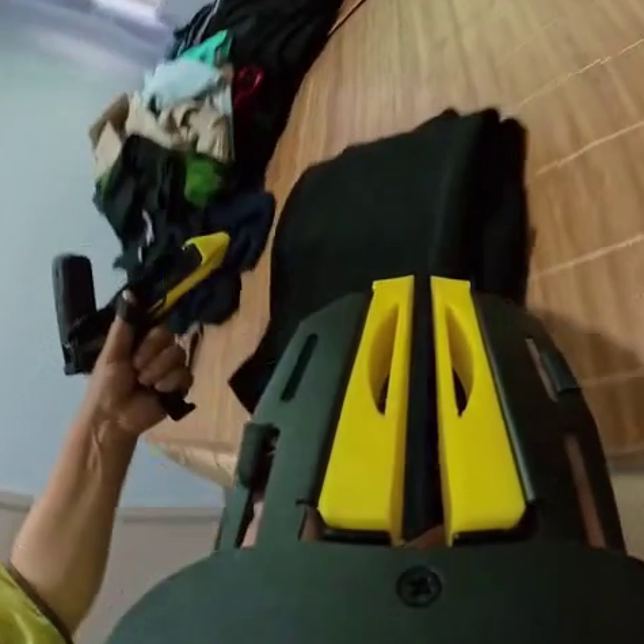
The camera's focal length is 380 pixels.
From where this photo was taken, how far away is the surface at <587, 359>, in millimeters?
144 mm.
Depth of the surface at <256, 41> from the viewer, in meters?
Looks like 0.587 m.
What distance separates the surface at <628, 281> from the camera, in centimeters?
It's 13.1 cm away.
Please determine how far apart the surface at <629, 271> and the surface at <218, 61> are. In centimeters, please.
About 71.9 cm apart.
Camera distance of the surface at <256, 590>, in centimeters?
Maybe 5.0 cm.
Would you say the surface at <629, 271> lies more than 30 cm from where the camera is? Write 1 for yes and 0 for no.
0
